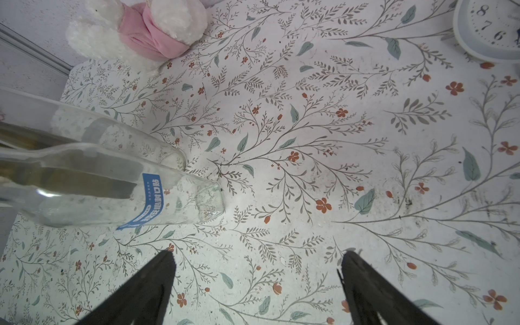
The bottle at pixel 113,191 lies ahead of the gripper tips, along the gripper axis, by 6.4cm.
The lateral shift required before the jaws line up with the bottle at pixel 113,191 is 12.5cm left.
